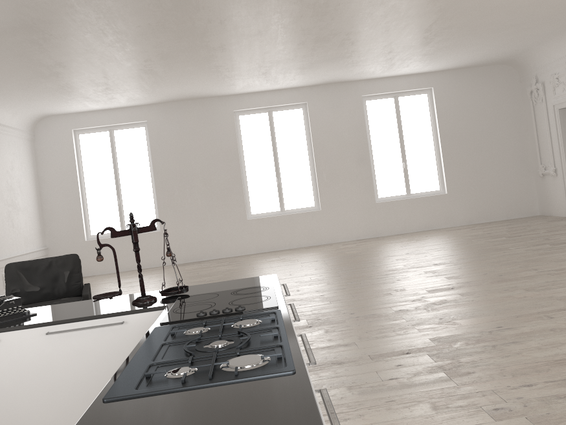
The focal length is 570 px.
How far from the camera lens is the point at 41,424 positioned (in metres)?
2.89

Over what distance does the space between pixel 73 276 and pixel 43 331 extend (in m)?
4.06

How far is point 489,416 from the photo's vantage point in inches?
127

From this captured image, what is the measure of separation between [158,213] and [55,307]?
34.5ft

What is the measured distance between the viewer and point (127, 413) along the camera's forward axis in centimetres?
144

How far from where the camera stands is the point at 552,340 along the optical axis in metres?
4.37

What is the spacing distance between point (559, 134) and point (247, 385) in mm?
12876

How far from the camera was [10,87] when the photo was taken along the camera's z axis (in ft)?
33.1

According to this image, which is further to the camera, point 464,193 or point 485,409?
point 464,193

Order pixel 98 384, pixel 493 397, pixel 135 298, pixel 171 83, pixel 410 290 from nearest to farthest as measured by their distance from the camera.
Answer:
1. pixel 98 384
2. pixel 135 298
3. pixel 493 397
4. pixel 410 290
5. pixel 171 83

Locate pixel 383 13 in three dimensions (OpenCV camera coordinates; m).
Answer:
(1.50, -2.96, 8.37)

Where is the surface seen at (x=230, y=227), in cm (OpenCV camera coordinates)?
(-124, 35, 1367)

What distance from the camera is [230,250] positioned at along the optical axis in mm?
13681

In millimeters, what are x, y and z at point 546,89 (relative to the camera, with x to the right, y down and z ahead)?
(6024, -2800, 12836)

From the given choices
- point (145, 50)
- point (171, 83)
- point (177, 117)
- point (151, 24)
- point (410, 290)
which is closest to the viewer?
point (410, 290)

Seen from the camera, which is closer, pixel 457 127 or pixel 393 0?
pixel 393 0

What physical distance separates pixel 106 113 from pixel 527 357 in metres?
11.6

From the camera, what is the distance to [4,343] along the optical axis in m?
2.87

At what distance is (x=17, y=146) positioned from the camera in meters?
12.4

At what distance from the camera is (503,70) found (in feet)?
45.6

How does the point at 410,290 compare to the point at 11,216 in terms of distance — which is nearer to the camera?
the point at 410,290

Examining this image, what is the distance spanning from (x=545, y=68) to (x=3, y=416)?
13.0m

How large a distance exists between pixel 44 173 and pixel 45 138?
832 mm
